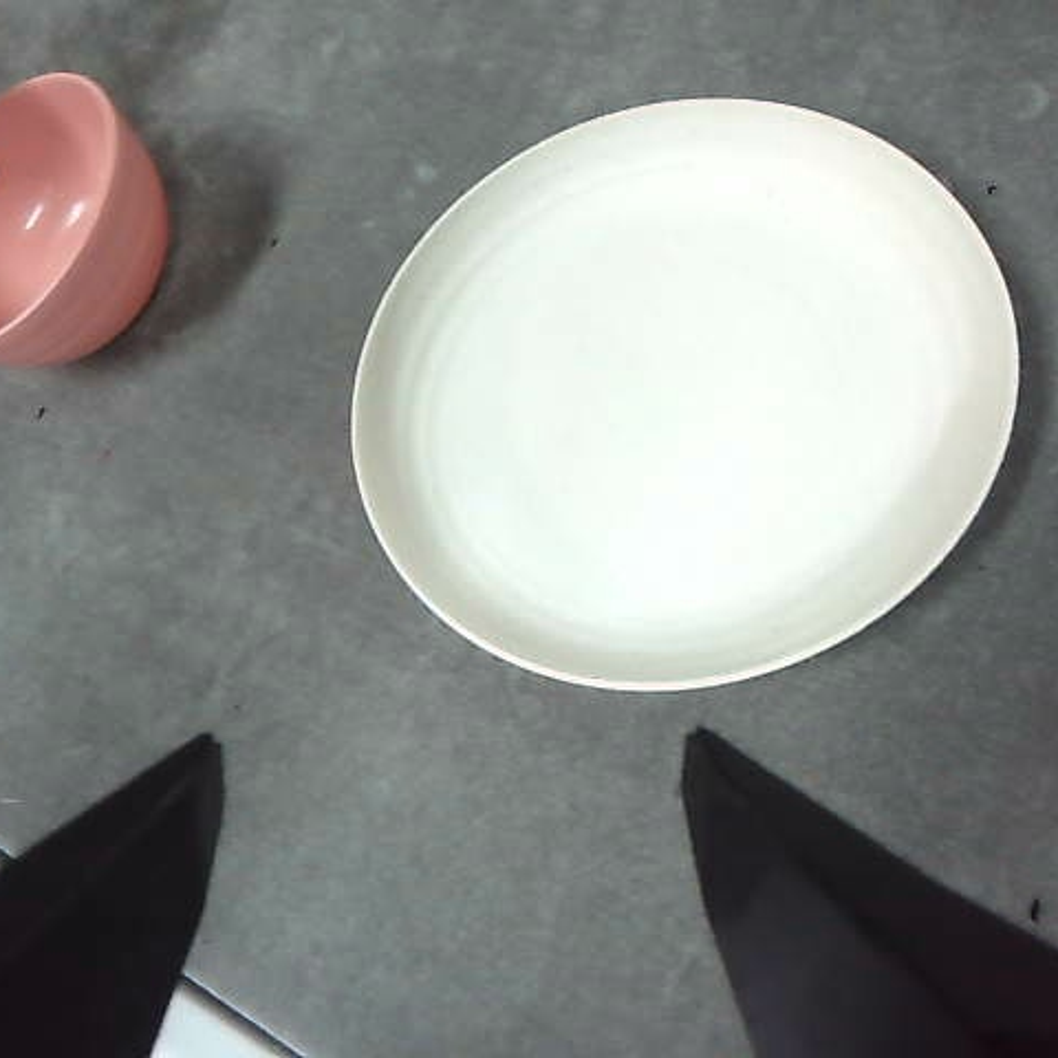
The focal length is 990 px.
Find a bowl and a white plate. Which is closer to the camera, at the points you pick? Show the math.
Bowl: at (27, 274), depth ≈ 42.4 cm
White plate: at (684, 391), depth ≈ 32.4 cm
Compare the depths: 32.4 < 42.4
Closer: white plate
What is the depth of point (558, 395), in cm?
33.7
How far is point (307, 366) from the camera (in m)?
0.379
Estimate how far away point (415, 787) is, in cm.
31.3
